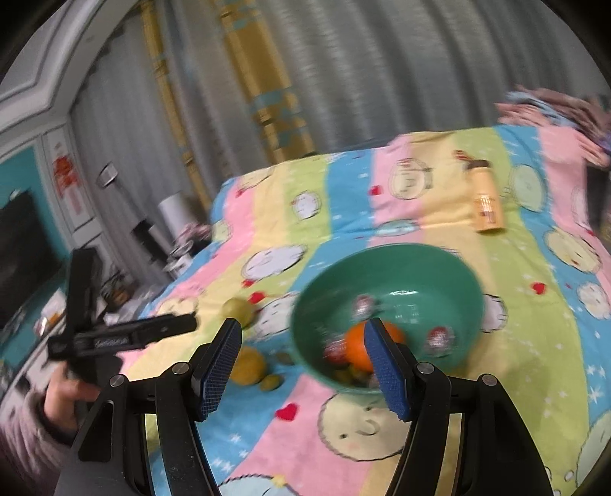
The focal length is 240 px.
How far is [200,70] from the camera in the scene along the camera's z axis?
0.83 m

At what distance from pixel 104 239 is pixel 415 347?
277.0 centimetres

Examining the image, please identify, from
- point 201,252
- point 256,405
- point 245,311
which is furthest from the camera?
point 201,252

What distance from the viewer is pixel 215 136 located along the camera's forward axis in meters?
1.04

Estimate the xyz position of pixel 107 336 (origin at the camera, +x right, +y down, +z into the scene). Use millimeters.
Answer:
(-162, 62, 136)

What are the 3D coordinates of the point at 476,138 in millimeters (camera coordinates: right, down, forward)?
(397, -282, 376)

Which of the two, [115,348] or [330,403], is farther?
[330,403]

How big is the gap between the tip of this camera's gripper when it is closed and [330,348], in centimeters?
14.0

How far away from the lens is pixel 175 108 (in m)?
0.97

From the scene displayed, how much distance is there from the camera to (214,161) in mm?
1095

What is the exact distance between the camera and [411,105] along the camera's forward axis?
71.4cm

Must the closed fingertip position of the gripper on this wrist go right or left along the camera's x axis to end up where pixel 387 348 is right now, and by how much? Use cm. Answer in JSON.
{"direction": "right", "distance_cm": 3.4}

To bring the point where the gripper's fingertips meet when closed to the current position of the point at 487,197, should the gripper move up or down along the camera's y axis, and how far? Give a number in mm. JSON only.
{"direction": "up", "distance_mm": 156}

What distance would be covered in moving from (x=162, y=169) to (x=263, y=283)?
51.62 inches

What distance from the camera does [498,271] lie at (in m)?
0.27

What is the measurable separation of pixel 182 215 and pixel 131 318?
2.125 ft

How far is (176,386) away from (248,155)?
1196mm

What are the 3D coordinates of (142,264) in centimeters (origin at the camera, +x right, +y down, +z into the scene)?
(-152.7, 3.2, 184.7)

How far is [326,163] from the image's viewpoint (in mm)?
585

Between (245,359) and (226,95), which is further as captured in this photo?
(226,95)

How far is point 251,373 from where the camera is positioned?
0.26 m

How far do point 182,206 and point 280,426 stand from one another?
1.30m

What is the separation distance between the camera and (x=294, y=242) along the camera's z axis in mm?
644

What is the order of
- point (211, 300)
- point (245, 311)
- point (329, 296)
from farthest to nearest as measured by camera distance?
point (211, 300) → point (245, 311) → point (329, 296)

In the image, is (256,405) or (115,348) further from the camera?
(256,405)

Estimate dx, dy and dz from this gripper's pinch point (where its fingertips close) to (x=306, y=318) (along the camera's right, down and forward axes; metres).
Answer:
(0.002, 0.032, 0.146)

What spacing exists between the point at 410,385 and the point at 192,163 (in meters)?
1.39
